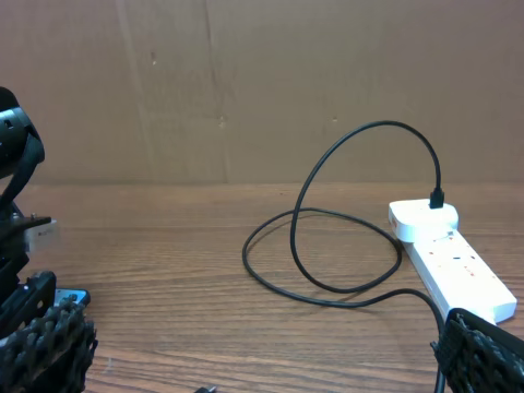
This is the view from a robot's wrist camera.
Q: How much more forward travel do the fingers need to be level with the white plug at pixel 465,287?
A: Along the gripper's pointing direction, the white plug at pixel 465,287 lies ahead of the fingertips by 191 mm.
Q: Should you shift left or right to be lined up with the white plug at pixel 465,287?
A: To bring the tool in line with the white plug at pixel 465,287, nudge it right.
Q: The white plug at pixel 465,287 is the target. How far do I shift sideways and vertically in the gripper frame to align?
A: In gripper coordinates, pointing the fingers straight at the white plug at pixel 465,287 calls for a shift of 178 mm right and 142 mm down.
